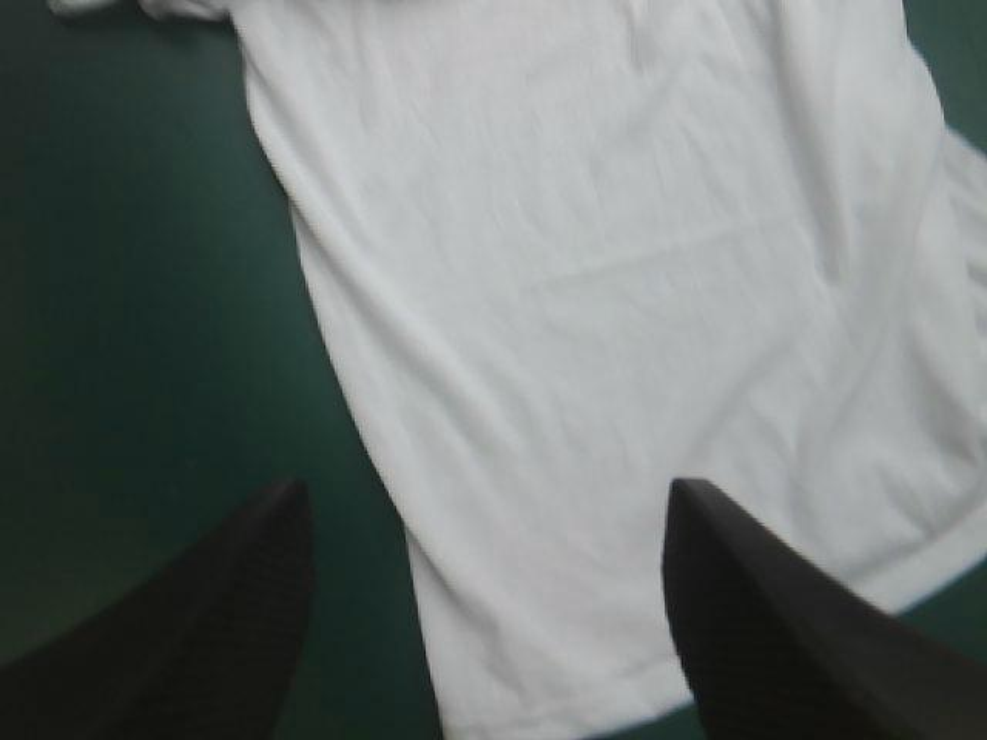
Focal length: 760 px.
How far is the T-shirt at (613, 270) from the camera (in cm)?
38.9
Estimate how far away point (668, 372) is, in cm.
36.0
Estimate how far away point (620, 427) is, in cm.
35.2
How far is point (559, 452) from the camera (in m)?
0.34
